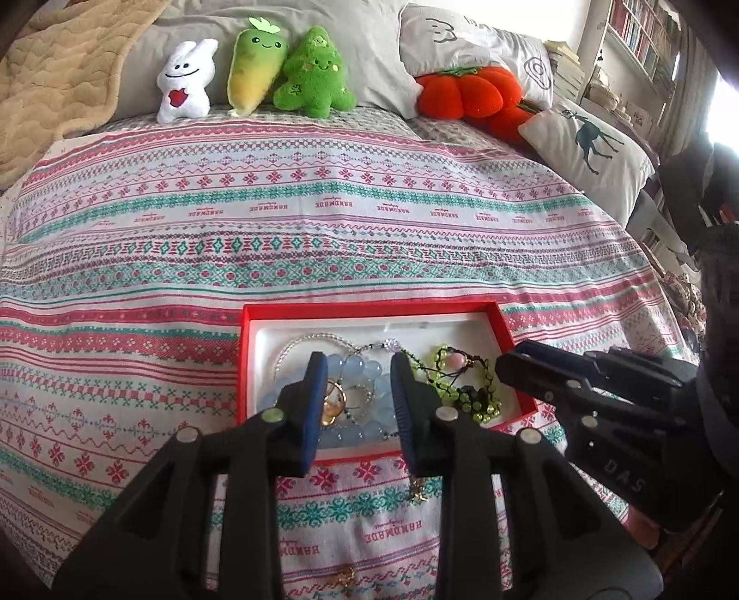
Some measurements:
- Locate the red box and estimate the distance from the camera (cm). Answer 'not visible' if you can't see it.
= [506, 337], 18.4 cm
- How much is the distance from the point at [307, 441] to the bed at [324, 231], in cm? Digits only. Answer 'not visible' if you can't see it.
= 22.5
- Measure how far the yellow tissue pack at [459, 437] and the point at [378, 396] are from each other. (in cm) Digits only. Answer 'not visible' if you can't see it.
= not visible
